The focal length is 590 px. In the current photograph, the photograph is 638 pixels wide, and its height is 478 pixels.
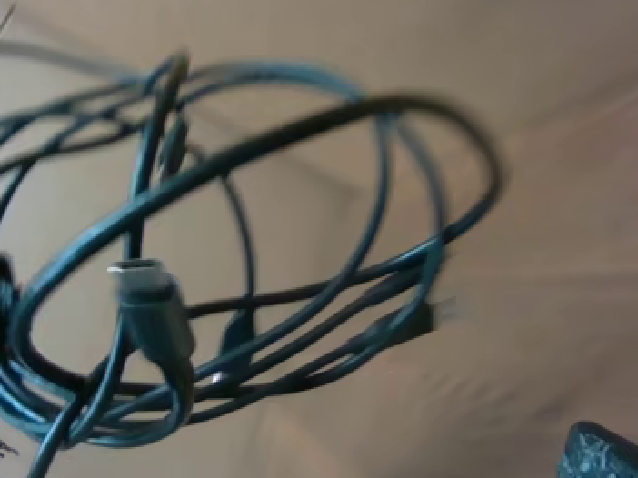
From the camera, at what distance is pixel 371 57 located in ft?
1.93

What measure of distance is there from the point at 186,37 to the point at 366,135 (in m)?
0.26

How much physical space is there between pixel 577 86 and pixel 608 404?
268 mm

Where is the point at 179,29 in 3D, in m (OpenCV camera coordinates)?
(-0.175, -0.261, 0.724)

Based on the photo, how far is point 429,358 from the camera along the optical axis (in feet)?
1.85

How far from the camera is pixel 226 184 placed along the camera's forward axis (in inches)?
38.74

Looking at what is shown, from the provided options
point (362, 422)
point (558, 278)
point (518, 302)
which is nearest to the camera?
point (558, 278)

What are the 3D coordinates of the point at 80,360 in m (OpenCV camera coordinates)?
(-0.374, 0.191, 0.902)

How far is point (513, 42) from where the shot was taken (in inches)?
18.93

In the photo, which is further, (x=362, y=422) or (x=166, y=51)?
(x=166, y=51)

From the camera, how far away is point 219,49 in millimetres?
727

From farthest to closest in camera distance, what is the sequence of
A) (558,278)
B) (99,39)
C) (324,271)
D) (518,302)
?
(324,271)
(99,39)
(518,302)
(558,278)

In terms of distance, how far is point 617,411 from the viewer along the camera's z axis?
0.34m

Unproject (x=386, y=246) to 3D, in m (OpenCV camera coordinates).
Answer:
(0.088, 0.009, 0.792)

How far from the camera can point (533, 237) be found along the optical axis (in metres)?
0.49

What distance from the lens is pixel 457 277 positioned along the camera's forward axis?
581 mm

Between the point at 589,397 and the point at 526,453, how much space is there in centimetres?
6.0

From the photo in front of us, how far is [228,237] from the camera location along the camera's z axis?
996 mm

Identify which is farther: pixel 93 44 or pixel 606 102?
pixel 93 44

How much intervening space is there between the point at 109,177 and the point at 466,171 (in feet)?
1.92

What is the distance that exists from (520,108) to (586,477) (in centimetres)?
51.9

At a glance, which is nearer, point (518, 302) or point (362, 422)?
point (518, 302)

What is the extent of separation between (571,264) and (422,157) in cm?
27.8
